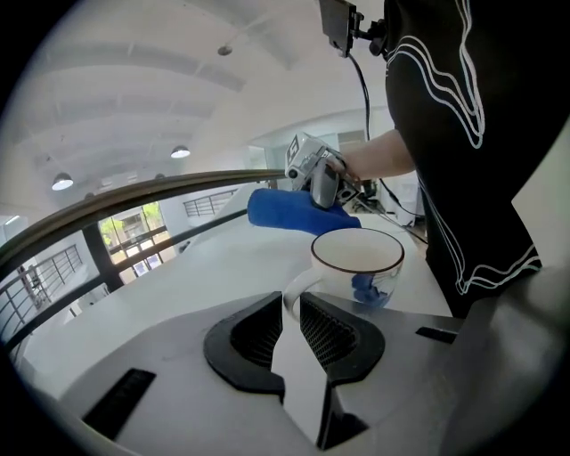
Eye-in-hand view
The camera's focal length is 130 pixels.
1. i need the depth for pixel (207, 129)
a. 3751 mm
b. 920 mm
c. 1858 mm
a.
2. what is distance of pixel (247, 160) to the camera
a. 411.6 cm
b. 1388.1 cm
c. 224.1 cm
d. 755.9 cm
a.
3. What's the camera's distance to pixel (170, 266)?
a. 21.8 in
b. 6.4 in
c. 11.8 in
c.
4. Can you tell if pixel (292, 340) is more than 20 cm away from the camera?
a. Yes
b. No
b.
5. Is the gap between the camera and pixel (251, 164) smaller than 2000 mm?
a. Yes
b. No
b.
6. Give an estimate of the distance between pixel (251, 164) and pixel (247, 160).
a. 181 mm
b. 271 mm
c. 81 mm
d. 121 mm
b.
